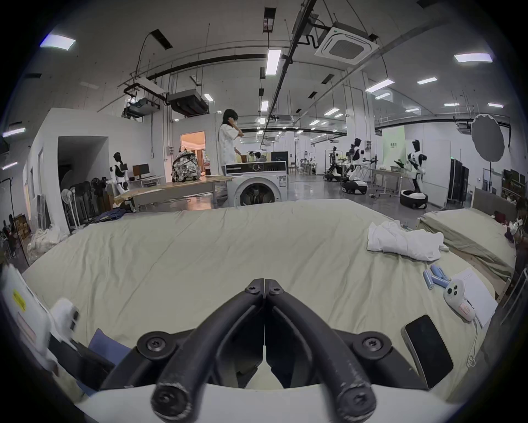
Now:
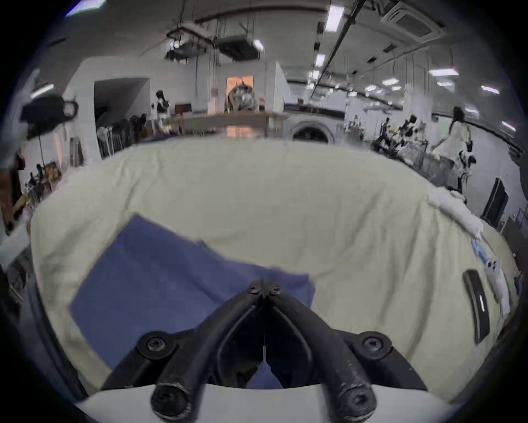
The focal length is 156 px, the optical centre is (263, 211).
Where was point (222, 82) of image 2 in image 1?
[176, 140]
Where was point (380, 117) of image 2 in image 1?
[327, 147]
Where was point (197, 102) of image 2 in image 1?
[154, 162]
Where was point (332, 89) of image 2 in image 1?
[280, 131]
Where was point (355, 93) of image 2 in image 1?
[301, 131]
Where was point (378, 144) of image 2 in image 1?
[331, 174]
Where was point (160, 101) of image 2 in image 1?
[118, 164]
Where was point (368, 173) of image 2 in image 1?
[299, 237]
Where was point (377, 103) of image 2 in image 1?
[324, 134]
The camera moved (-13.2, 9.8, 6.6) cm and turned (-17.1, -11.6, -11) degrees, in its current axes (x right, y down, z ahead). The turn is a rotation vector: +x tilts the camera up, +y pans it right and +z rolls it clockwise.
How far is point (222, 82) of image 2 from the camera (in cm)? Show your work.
Same point in image 1: (176, 140)
Lens distortion: too large to triangulate
Depth ≈ 484.6 cm
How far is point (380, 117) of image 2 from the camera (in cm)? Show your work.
Same point in image 1: (327, 147)
Lens distortion: too large to triangulate
Depth ≈ 513.2 cm
